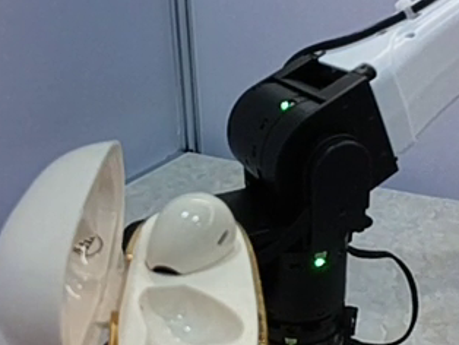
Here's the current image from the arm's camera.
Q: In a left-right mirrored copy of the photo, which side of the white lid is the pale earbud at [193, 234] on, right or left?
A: left
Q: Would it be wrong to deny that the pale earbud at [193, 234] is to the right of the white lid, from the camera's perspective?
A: yes
